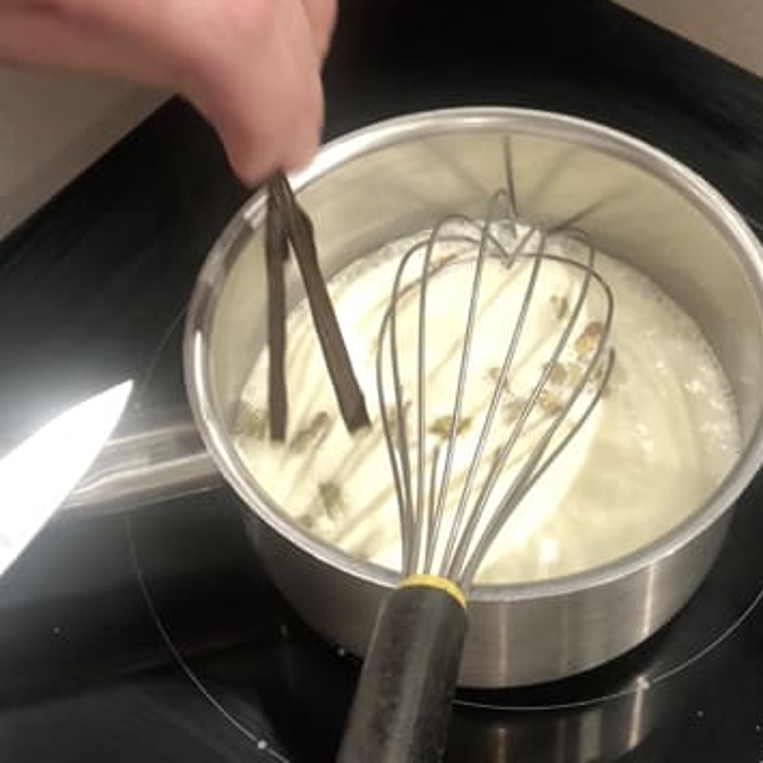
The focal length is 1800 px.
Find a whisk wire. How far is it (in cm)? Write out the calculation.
Pixel: (441, 454)
Endpoints: (441, 574), (506, 192)
Size in pixels = sqrt((506 - 441)^2 + (574 - 192)^2) = 387 px
True size: about 10.5 cm
Depth = focal length * true size / size in pixels = 1800 * 10.5 / 387 = 48.8 cm
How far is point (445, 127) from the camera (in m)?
0.523
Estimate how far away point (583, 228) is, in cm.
56.1
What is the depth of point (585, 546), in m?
0.501
